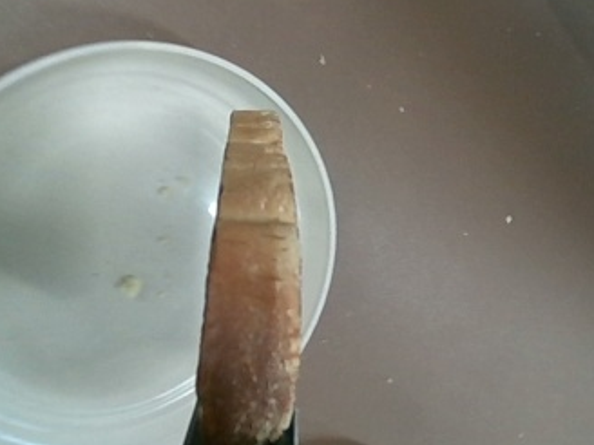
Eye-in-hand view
Q: Please determine whether point [22, 315] is closer to the camera than point [361, 252].
[A] Yes
[B] No
A: A
Q: Please determine whether point [107, 151] is closer to the camera than point [408, 252].
[A] No
[B] Yes
A: B
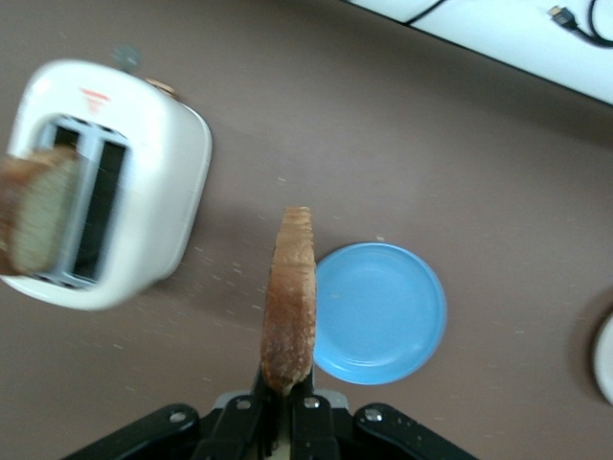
Q: Please determine whether point [470, 413] is closer to the camera than point [27, 250].
[A] Yes
[B] No
A: B
